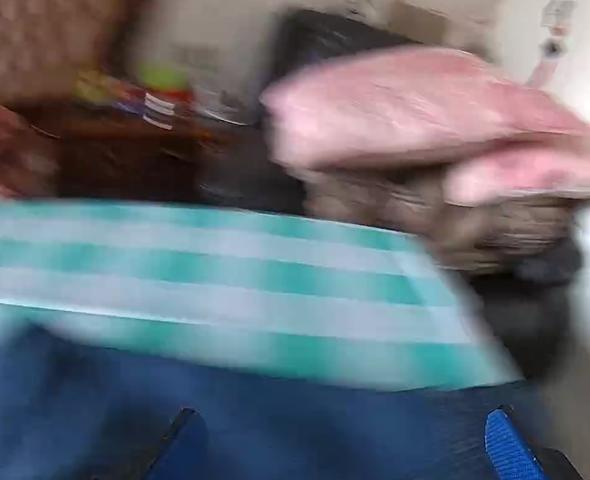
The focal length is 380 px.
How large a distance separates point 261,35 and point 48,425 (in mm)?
1382

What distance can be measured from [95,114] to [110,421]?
3.683 feet

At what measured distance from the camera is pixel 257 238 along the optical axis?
417 mm

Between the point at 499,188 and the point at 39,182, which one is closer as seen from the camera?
the point at 499,188

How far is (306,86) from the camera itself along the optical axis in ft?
2.640

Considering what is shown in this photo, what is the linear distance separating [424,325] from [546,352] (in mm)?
653

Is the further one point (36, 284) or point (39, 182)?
point (39, 182)

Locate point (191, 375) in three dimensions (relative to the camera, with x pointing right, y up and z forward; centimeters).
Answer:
(-5.8, -7.0, 19.0)

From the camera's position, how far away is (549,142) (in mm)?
647

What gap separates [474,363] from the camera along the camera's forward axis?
281 millimetres

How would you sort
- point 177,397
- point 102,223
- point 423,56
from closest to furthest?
point 177,397, point 102,223, point 423,56

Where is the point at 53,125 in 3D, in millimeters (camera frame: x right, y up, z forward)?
(-694, 359, 895)

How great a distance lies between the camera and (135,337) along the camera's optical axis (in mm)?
252

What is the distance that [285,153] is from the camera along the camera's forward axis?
0.665 m

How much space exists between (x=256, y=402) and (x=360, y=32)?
112.1 cm

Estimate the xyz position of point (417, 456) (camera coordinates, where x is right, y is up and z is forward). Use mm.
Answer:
(56, -100, 149)

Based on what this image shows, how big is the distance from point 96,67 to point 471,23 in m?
1.404

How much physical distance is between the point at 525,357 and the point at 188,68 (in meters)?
1.397

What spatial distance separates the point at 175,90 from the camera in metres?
1.115

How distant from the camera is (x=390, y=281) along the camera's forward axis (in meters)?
0.381

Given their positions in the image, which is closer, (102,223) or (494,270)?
(102,223)

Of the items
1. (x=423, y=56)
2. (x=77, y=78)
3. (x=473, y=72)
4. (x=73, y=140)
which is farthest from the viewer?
(x=77, y=78)

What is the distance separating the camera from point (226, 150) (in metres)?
1.016
